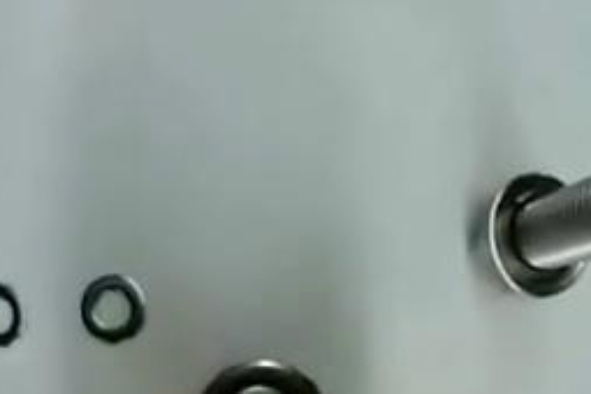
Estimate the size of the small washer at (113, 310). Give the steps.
Actual size ≈ 1.9 cm
Endpoints: (113, 274), (113, 341)
Apparent size = 341 - 274 = 67 px
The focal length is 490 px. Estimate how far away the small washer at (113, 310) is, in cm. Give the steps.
Distance from the camera = focal length × actual size / apparent size = 490 × 1.9 / 67 = 13.9 cm
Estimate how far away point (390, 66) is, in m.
0.143
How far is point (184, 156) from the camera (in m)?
0.139
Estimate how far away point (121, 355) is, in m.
0.128
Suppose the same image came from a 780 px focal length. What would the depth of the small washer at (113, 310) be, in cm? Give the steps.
Distance from the camera = focal length × actual size / apparent size = 780 × 1.9 / 67 = 22.1 cm
